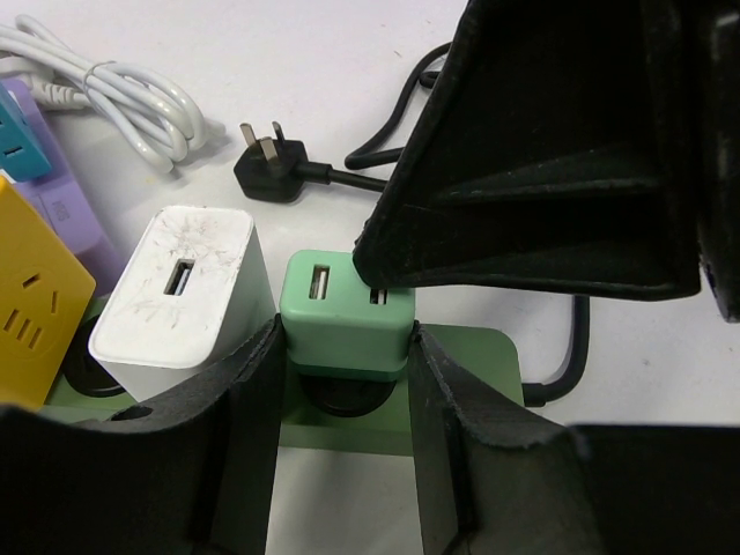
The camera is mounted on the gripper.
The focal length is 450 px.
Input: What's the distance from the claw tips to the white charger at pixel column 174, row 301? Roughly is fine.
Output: 56 mm.
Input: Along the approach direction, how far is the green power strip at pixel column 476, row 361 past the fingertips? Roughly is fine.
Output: Approx. 7 mm.
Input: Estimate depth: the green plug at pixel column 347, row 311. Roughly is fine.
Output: 131 mm.
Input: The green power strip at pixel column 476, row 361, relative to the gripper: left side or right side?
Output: That's right.
